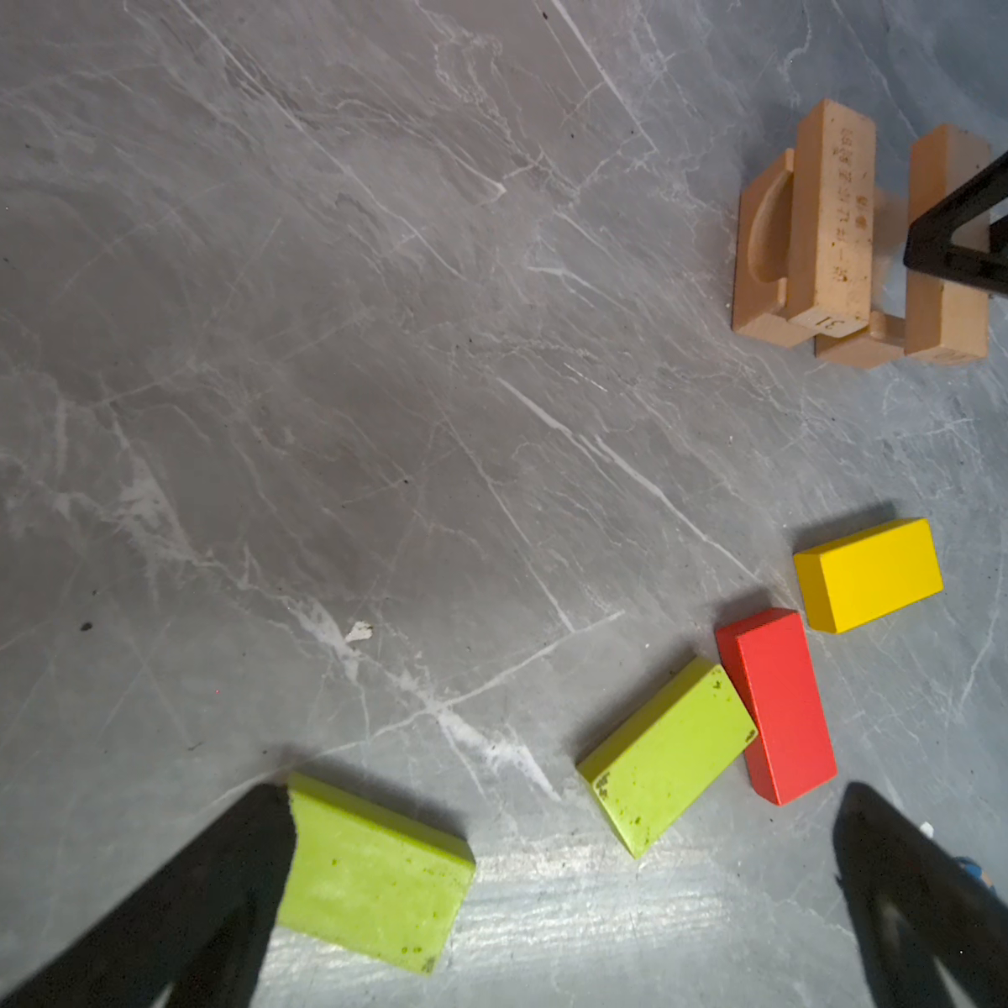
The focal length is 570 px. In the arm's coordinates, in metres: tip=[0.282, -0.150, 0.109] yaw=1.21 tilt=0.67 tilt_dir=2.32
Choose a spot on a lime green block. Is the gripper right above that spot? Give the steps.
Lime green block: at (379, 879)
Going straight down, the gripper lands at: (458, 698)
Error right in the picture ~ -0.024 m
Error up in the picture ~ -0.042 m
Picture right, in the arm's axes = (cos(yaw), sin(yaw)) = (cos(1.21), sin(1.21)) = (0.353, 0.936)
Picture up, in the arm's axes = (-sin(yaw), cos(yaw)) = (-0.936, 0.353)
Move = error right * picture right + error up * picture up = -0.024 * (0.353, 0.936) + (-0.042) * (-0.936, 0.353) = (0.031, -0.037) m
New position = tip + move = (0.282, -0.150) + (0.031, -0.037) = (0.313, -0.187) m
Distance to move = sqrt(0.031**2 + (-0.037)**2) = 0.048 m
Lined up (within 0.02 m)? 0.048 >= 0.02, so no
